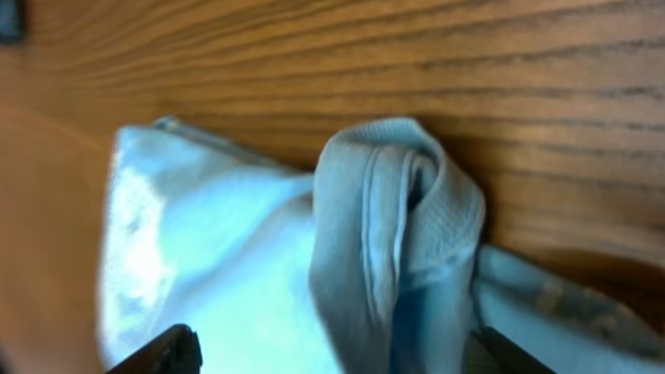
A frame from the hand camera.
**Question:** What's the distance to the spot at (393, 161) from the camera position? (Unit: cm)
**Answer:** 11.6

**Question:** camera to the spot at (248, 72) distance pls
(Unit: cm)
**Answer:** 19.4

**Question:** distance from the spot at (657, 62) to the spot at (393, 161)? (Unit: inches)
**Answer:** 2.4

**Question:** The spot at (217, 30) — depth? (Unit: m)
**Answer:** 0.203

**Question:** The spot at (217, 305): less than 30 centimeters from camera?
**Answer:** yes

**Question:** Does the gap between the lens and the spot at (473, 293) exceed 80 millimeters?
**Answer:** yes

